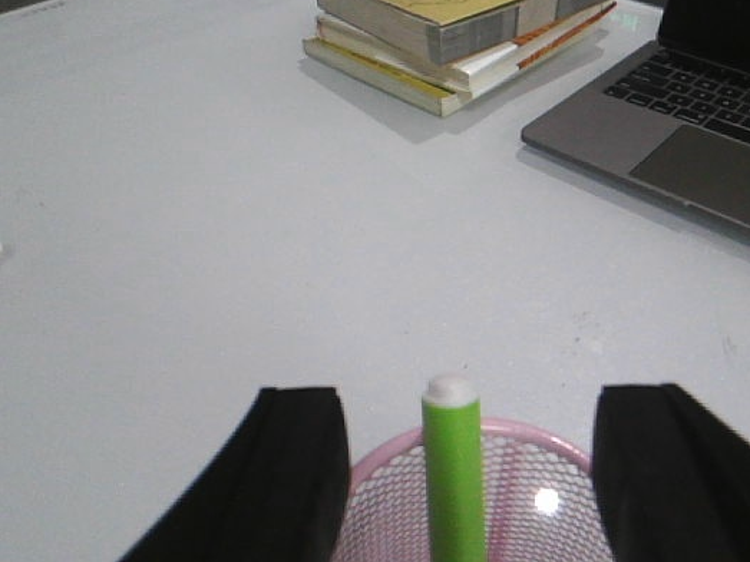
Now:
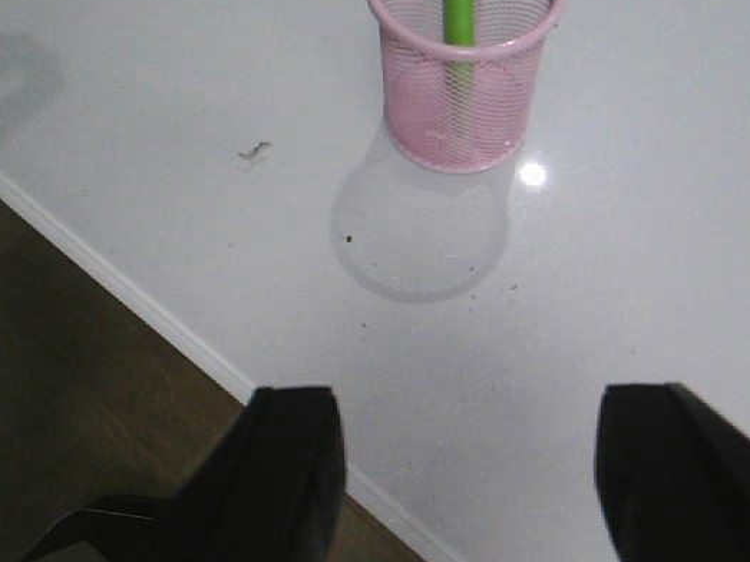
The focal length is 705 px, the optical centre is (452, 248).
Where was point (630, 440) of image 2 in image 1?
on the gripper
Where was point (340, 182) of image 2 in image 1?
out of view
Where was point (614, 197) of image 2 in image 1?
out of view
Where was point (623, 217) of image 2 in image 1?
out of view
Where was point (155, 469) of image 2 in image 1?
out of view
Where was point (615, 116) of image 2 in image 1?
out of view
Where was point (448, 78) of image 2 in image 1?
out of view
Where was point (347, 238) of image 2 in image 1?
out of view
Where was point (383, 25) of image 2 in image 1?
out of view
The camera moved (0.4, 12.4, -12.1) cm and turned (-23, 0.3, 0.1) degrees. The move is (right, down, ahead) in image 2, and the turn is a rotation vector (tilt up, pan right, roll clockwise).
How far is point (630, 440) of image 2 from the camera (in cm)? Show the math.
Match in image 1: it moves with the camera, so can't triangulate
Depth ≈ 9.7 cm
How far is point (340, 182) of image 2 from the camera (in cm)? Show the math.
Match in image 1: out of view, so can't triangulate
Depth ≈ 37.6 cm
